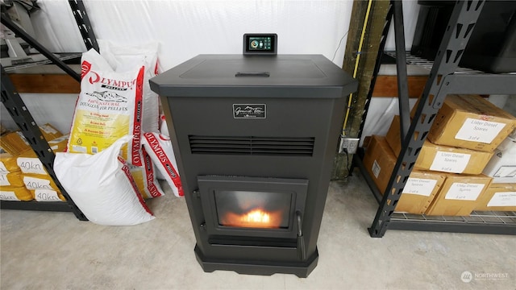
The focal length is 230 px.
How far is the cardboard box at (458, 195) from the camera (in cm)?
102.1
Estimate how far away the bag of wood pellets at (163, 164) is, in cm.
119.1
